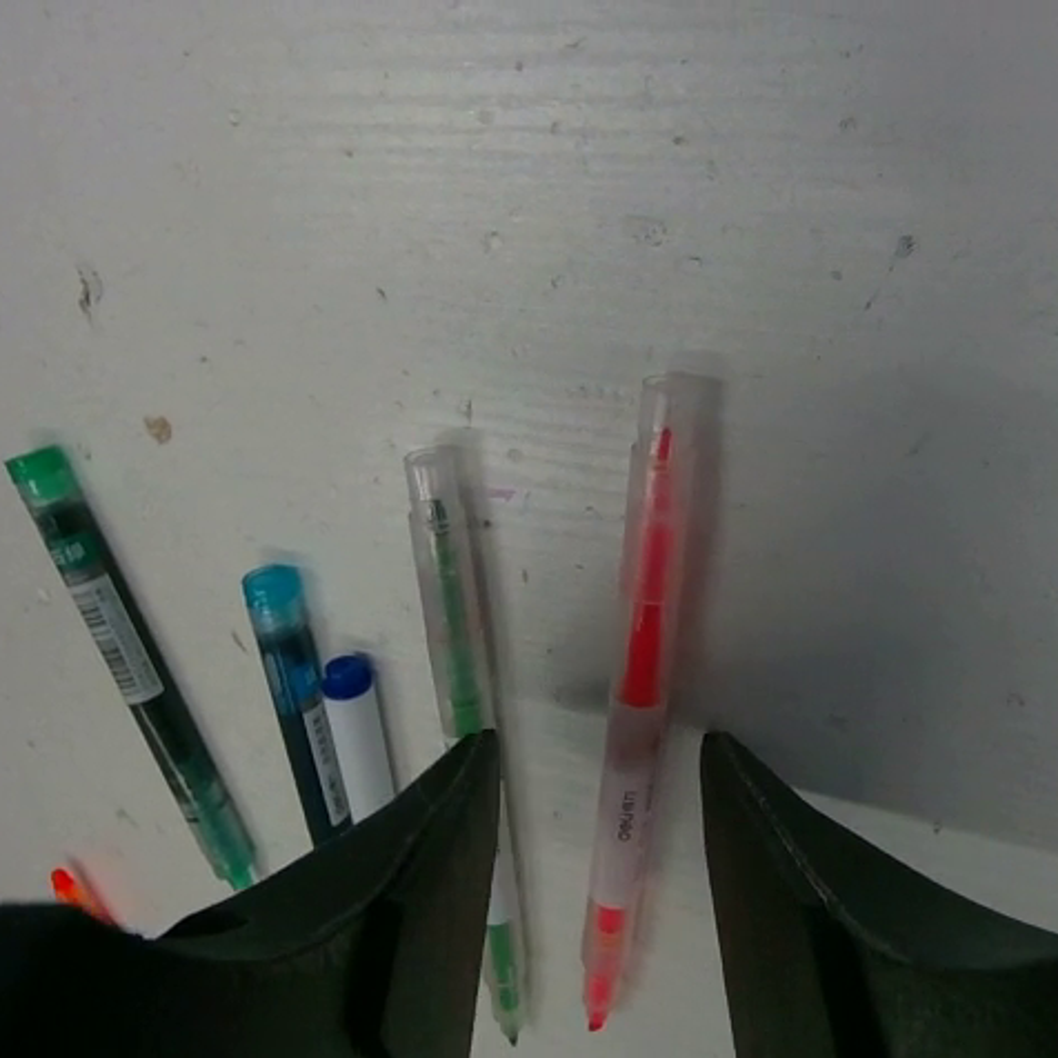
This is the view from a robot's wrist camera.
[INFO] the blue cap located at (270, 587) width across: 0.4 inches
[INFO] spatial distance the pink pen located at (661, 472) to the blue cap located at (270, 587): 3.3 inches
